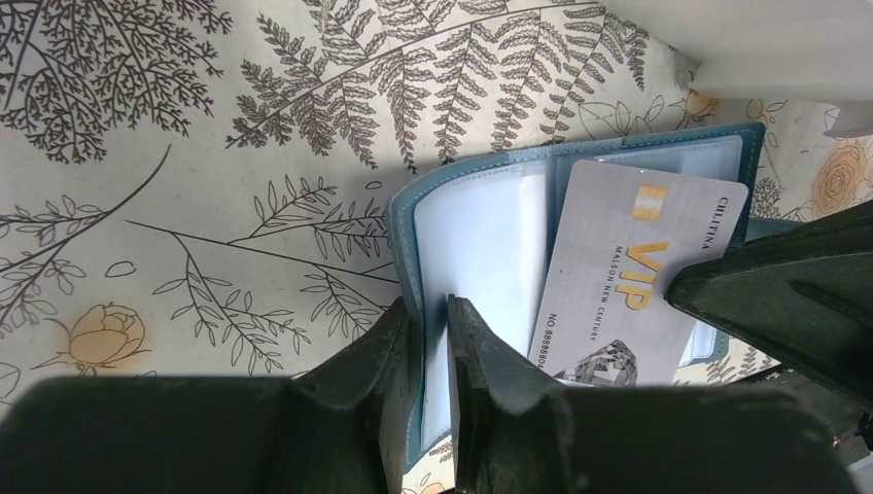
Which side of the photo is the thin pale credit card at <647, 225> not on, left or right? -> left
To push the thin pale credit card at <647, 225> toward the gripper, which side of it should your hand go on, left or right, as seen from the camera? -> right
